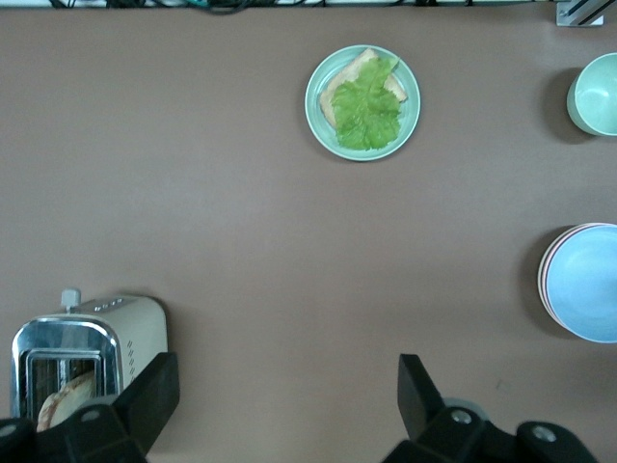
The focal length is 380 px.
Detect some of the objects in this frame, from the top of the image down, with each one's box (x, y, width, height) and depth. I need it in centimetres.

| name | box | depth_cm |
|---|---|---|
| blue plate | [305, 44, 115, 117] | 65.6 |
| bread slice | [319, 47, 88, 81] | 63.7 |
| mint green bowl | [567, 53, 50, 83] | 65.4 |
| green lettuce leaf | [332, 58, 68, 92] | 64.2 |
| blue plate | [546, 224, 71, 118] | 66.4 |
| silver toaster | [11, 288, 157, 133] | 50.9 |
| bread slice | [37, 371, 59, 61] | 47.3 |

